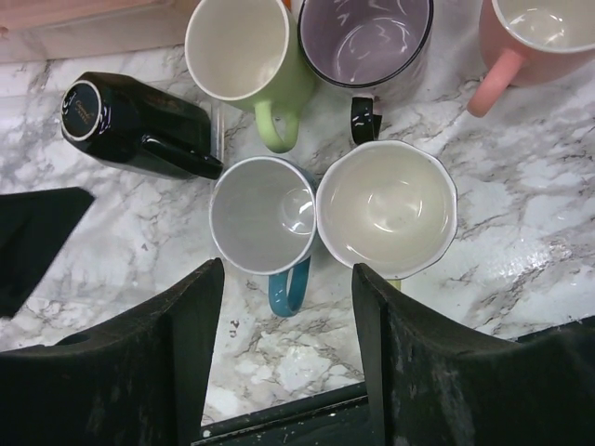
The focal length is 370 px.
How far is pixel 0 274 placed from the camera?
18.3cm

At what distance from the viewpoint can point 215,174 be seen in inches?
12.82

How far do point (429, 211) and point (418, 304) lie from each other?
5.18 inches

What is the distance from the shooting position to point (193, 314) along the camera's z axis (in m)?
0.111

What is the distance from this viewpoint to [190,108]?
346 millimetres

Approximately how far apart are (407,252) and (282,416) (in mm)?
247

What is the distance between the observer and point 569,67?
0.700 feet

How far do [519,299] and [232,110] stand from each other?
1.019ft

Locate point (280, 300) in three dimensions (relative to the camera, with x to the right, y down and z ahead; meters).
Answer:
(-0.015, 0.055, 0.267)

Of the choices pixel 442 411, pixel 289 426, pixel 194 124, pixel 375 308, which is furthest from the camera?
pixel 289 426

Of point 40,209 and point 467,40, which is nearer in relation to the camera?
point 40,209

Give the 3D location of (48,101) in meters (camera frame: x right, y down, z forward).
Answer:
(-0.308, -0.152, 0.441)

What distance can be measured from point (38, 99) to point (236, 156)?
0.939 feet

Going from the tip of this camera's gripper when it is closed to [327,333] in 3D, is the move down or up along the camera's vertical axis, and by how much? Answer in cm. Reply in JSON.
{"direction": "down", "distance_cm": 8.3}

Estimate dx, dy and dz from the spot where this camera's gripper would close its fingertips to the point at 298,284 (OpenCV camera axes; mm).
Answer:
(5, 28, 147)

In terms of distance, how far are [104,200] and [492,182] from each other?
16.01 inches

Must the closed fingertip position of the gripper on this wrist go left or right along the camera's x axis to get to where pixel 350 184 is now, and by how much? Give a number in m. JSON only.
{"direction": "right", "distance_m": 0.037}

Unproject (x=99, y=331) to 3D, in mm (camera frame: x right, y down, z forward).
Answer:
(-47, 24, 84)

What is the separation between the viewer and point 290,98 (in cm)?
28.4

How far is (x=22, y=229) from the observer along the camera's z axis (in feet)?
0.643

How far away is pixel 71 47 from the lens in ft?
1.254

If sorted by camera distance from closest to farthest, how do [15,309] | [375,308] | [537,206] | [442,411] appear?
[442,411] → [375,308] → [15,309] → [537,206]

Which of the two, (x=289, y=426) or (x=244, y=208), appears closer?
(x=244, y=208)

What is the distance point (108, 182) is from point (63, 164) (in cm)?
7.3

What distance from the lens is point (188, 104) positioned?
0.347 metres

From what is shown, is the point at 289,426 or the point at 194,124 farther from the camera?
the point at 289,426

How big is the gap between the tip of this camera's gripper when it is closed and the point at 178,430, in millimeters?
69
